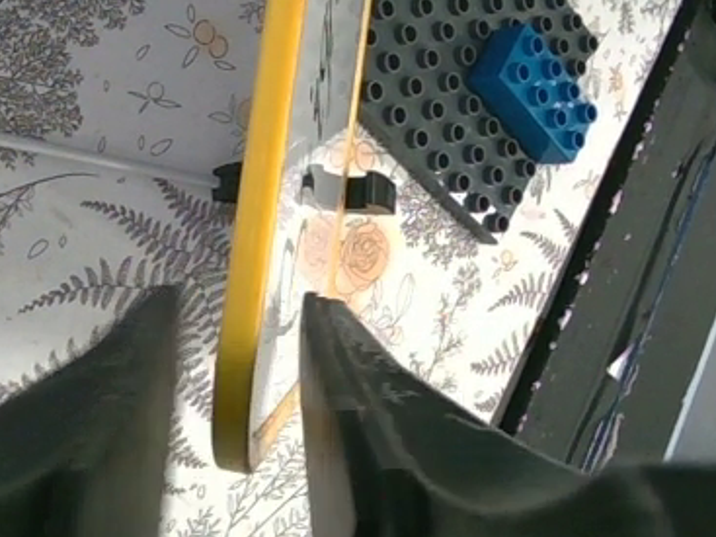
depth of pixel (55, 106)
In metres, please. 0.280 metres, roughly.
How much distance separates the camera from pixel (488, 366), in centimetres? It's 42.6 centimetres away.
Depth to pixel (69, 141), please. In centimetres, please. I'd say 28.3 centimetres.
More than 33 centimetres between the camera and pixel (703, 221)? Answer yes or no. yes
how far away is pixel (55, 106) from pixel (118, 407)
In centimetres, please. Approximately 21.8 centimetres.
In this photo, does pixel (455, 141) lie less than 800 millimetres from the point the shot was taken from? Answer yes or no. yes
